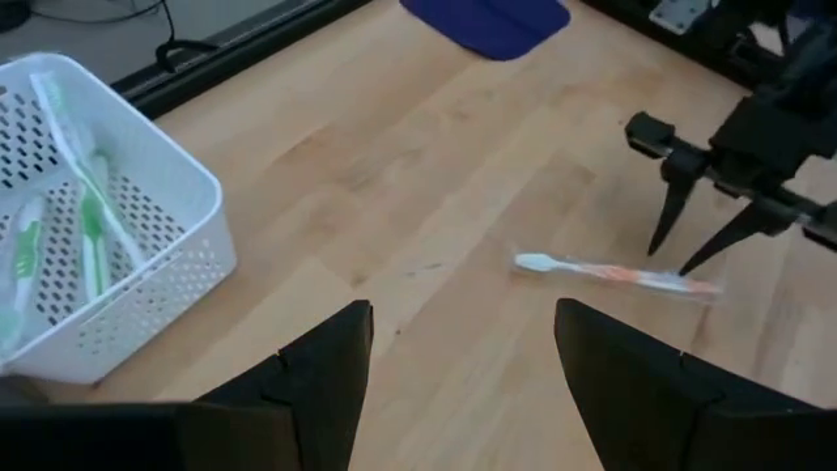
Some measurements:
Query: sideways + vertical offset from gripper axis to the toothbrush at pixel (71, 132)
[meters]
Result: It's 0.258 m to the left and 0.026 m up.
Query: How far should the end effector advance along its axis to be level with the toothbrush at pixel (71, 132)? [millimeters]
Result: Approx. 205 mm.
